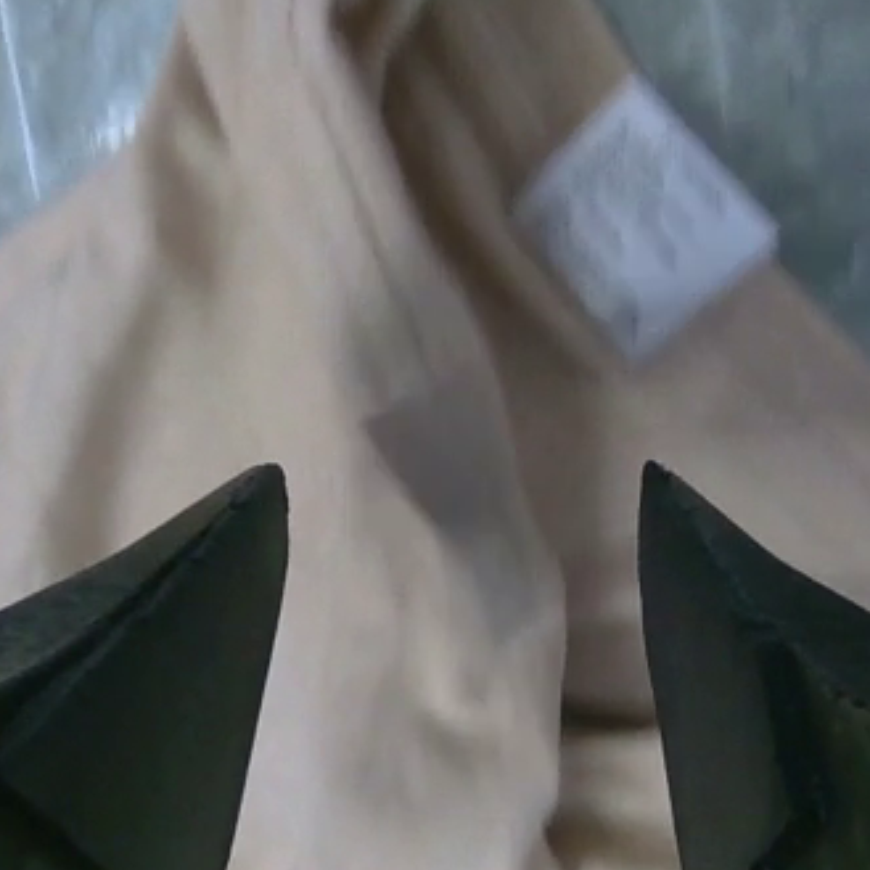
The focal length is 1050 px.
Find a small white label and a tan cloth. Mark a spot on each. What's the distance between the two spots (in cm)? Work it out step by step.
Small white label: at (635, 212), depth ~ 16.0 cm
Tan cloth: at (294, 278), depth ~ 16.0 cm
Offset across the image ~ 5.3 cm
Depth offset = 16.0 - 16.0 = 0.0 cm
Straight-line distance = sqrt(offset across the image**2 + depth offset**2) = sqrt(5.3**2 + 0.0**2) = 5.3 cm
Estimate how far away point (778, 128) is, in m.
0.151
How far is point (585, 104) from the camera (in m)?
0.157
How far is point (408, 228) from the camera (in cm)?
14.9
